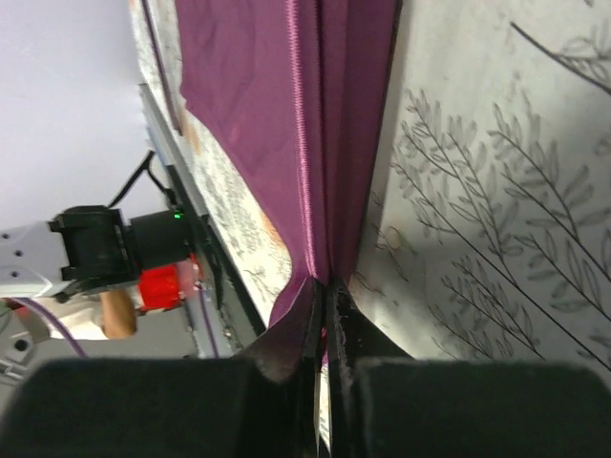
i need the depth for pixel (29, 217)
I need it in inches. 28.2 inches
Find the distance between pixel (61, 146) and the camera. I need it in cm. 66.8 centimeters
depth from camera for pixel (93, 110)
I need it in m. 0.655 meters
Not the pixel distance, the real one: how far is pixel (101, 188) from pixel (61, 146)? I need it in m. 0.099 meters
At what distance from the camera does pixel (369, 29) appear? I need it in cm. 10.8 centimeters
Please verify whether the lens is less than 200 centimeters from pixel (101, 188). Yes
